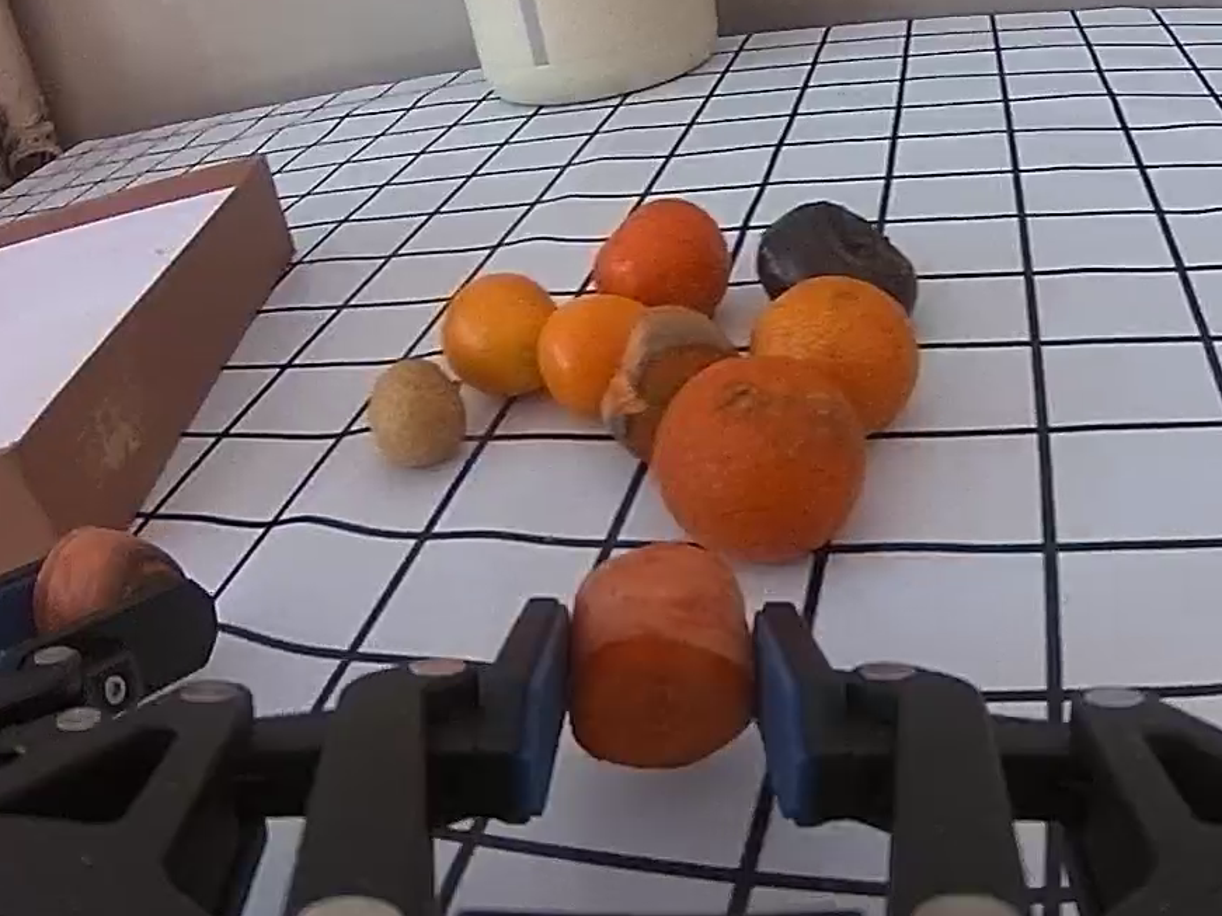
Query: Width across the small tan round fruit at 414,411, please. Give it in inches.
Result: 1.0 in
